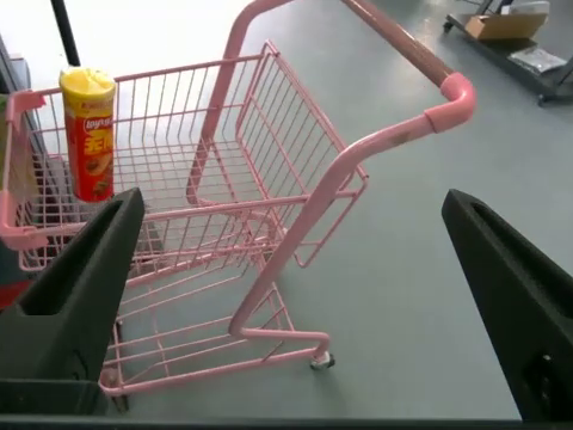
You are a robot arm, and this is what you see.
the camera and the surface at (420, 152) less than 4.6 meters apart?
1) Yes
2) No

1

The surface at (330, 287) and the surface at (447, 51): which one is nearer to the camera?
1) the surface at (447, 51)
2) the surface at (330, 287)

2

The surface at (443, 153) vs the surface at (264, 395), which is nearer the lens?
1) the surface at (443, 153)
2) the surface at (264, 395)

2

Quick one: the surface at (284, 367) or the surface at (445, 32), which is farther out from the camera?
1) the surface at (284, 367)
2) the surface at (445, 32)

2

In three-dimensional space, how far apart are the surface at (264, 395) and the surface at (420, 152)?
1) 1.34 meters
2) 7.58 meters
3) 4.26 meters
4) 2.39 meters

1

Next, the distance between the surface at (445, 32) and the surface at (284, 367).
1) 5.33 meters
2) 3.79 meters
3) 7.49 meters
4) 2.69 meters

4

